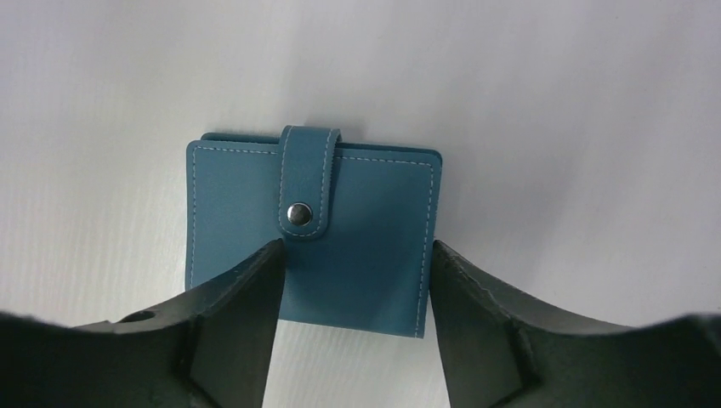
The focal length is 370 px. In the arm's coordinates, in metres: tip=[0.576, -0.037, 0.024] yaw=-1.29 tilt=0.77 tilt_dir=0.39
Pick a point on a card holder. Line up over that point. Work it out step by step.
Card holder: at (310, 224)
Spot straight below the gripper: (354, 246)
Error right in the picture ≈ -0.016 m
Error up in the picture ≈ 0.011 m
Picture right, in the arm's axes = (cos(yaw), sin(yaw)) = (cos(-1.29), sin(-1.29)) = (0.277, -0.961)
Picture up, in the arm's axes = (-sin(yaw), cos(yaw)) = (0.961, 0.277)
Move = error right × picture right + error up × picture up = -0.016 × (0.277, -0.961) + 0.011 × (0.961, 0.277) = (0.006, 0.018) m
Target = tip + move = (0.576, -0.037) + (0.006, 0.018) = (0.582, -0.019) m
Length of the move = √(0.006² + 0.018²) = 0.019 m
Lined up before moving (within 0.02 m)? 0.019 < 0.02, so yes
